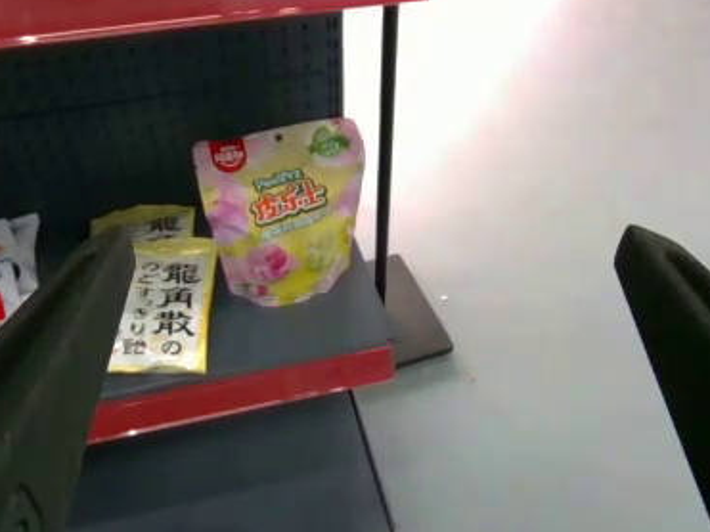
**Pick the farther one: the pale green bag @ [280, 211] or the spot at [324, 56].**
the spot at [324, 56]

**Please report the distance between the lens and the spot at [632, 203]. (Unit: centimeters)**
168.1cm

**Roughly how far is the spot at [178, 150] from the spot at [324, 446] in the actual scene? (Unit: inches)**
22.0in

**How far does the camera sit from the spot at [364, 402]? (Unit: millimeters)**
1224mm

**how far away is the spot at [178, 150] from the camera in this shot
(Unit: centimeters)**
80.1cm

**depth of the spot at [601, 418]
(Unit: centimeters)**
123.8cm

